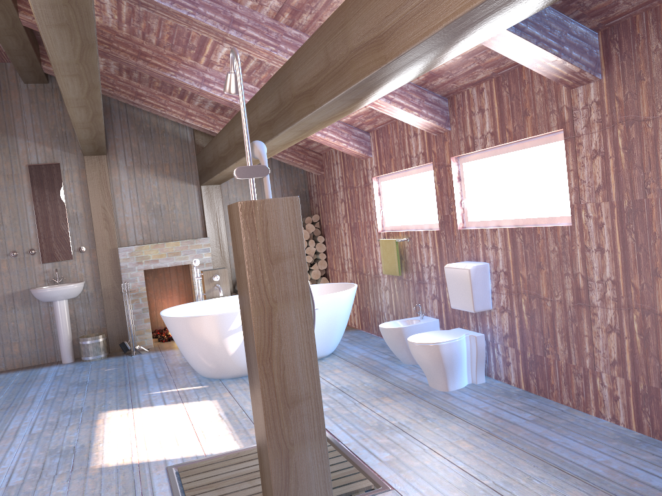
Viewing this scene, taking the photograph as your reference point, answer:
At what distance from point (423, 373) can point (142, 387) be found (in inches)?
102

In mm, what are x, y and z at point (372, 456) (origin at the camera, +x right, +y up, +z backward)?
(233, -1185, -3258)

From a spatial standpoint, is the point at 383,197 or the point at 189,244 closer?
the point at 383,197

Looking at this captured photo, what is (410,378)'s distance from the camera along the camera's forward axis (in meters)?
4.66

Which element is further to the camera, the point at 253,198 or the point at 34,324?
the point at 34,324

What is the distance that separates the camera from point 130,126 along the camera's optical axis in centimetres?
729

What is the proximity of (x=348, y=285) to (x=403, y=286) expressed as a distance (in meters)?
0.70

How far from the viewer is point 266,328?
2.34 metres

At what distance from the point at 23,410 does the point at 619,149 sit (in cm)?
504

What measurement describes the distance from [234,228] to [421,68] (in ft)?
3.51

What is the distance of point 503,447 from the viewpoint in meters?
3.18

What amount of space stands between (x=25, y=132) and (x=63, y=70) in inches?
153

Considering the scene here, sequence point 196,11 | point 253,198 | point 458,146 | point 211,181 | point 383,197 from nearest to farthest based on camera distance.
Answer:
point 253,198
point 196,11
point 458,146
point 383,197
point 211,181

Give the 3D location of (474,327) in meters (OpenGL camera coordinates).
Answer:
(1.15, -0.63, -4.58)

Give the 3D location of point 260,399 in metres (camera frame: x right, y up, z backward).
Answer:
(-0.29, -0.62, -2.36)

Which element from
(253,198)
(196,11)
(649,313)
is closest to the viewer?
(253,198)

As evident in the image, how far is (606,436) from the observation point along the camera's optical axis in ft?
10.4

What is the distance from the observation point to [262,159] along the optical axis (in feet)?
8.59

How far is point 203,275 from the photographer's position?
243 inches

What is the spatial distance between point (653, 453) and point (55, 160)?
679 cm

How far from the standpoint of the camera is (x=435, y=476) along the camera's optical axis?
9.59ft

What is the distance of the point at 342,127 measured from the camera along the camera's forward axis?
5.89 m

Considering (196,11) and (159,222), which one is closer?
(196,11)
